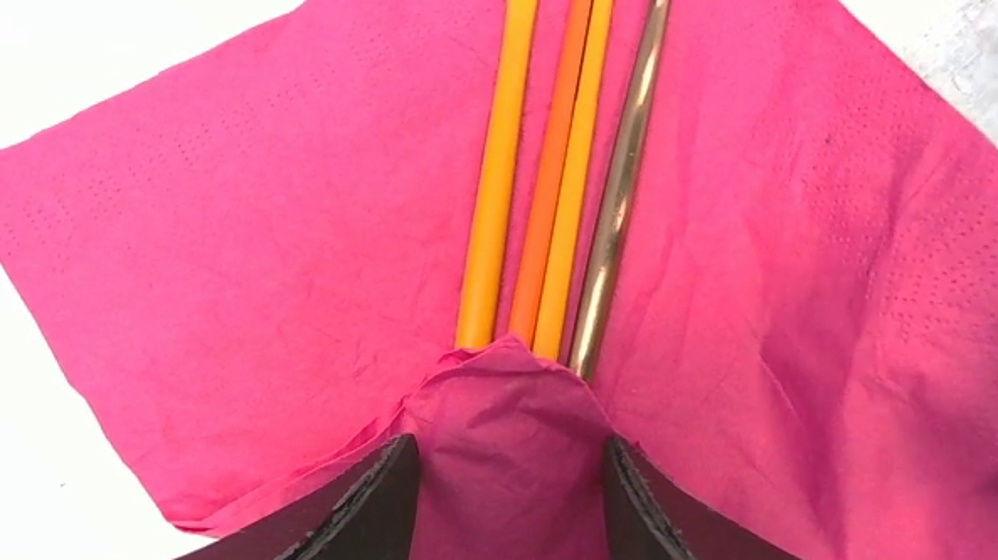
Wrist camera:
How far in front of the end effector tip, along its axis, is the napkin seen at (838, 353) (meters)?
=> 0.026 meters.
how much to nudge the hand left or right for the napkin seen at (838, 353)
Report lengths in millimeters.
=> Right by 79 millimeters.
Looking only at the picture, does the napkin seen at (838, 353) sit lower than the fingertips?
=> No.
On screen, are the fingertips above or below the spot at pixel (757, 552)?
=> Above.
